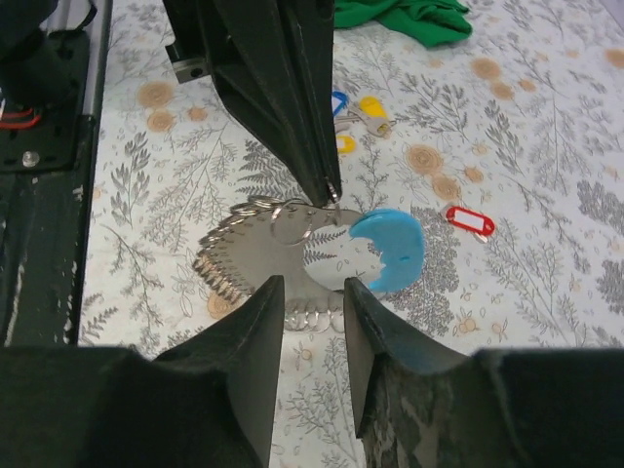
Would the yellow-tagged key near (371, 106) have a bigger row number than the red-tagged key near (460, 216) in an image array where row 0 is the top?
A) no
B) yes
A
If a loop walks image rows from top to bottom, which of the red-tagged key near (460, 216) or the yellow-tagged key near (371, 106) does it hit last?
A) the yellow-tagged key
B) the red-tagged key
B
